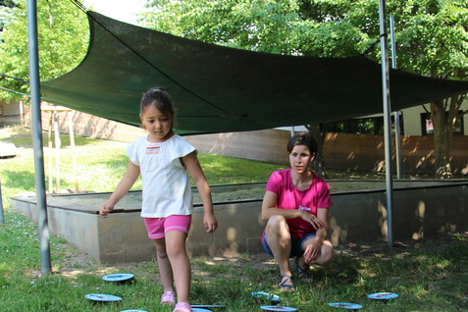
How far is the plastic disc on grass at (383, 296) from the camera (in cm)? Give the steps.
Edge pixels: (367, 296), (398, 296)
Actual size ≈ 18.9 cm
Size in the image = 398 - 367 = 31 px
Focal length ≈ 530 px
Depth = focal length * actual size / size in the image = 530 * 18.9 / 31 = 323.1 cm
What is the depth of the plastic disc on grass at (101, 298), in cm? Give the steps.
Edge pixels: (85, 297), (122, 299)
Actual size ≈ 20.2 cm
Size in the image = sqrt((122 - 85)^2 + (299 - 297)^2) = 37 px
Depth = focal length * actual size / size in the image = 530 * 20.2 / 37 = 289.4 cm
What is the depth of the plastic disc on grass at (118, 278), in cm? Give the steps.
Edge pixels: (102, 279), (134, 277)
Actual size ≈ 21.7 cm
Size in the image = sqrt((134 - 102)^2 + (279 - 277)^2) = 32 px
Depth = focal length * actual size / size in the image = 530 * 21.7 / 32 = 359.4 cm
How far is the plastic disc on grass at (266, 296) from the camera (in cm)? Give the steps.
Edge pixels: (251, 293), (281, 299)
Actual size ≈ 17.7 cm
Size in the image = sqrt((281 - 251)^2 + (299 - 293)^2) = 31 px
Depth = focal length * actual size / size in the image = 530 * 17.7 / 31 = 302.6 cm
